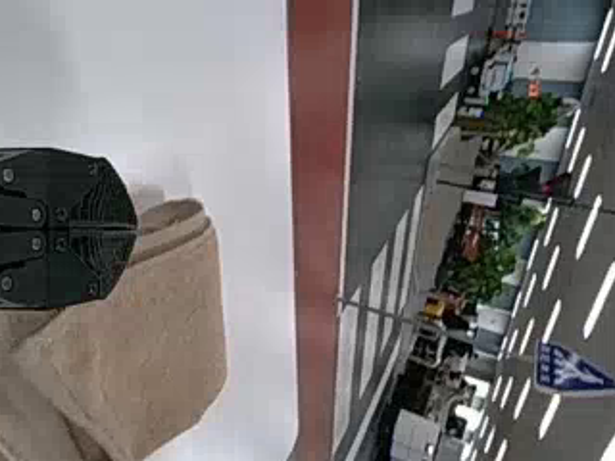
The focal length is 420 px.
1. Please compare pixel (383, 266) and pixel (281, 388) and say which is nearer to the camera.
pixel (281, 388)
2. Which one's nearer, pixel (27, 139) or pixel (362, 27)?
pixel (27, 139)
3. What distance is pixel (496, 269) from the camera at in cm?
1090 cm
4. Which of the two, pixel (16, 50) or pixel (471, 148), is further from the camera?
pixel (471, 148)
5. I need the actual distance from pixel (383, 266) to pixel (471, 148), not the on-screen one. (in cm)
530 cm
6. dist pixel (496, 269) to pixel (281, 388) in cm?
1130 cm
